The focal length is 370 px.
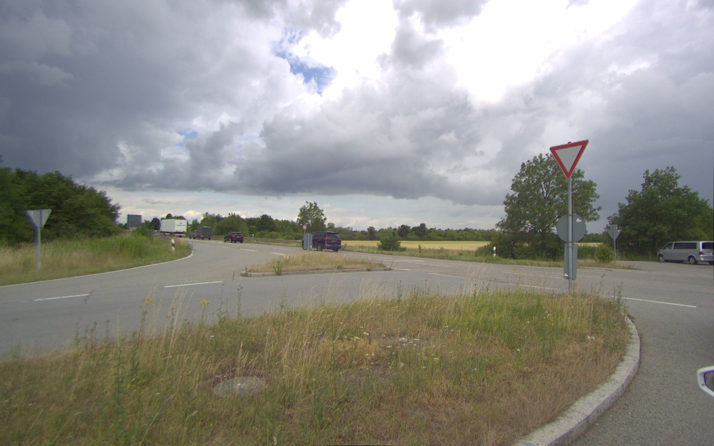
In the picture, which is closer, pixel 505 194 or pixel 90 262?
pixel 90 262

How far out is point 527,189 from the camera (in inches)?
1195

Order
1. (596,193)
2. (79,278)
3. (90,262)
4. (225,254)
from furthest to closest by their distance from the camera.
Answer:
(596,193)
(225,254)
(90,262)
(79,278)

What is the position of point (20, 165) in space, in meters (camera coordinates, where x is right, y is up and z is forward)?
(-27.26, 4.61, 29.40)

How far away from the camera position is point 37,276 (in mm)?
11590

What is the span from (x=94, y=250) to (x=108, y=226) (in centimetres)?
1730

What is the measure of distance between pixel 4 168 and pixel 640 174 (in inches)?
2145

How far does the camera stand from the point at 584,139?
7.53 meters

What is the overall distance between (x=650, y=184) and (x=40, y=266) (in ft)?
154

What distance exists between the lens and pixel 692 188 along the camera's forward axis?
34.8 m

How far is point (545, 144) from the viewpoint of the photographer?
27.0 ft

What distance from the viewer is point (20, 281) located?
10.4 meters

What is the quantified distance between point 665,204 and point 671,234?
17.0ft

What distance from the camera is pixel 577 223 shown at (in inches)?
1137

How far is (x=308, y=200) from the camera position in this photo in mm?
56467

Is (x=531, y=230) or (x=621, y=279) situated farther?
(x=531, y=230)

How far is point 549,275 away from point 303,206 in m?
44.2

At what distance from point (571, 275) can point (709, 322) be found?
7.85 metres

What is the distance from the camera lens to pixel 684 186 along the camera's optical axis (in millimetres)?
36612

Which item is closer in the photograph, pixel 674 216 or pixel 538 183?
pixel 538 183

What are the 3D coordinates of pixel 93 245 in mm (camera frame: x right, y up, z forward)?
(-13357, -980, 18389)

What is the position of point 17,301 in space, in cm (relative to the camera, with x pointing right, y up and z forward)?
(-680, -144, 727)

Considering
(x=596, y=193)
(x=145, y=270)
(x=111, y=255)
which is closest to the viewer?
(x=145, y=270)
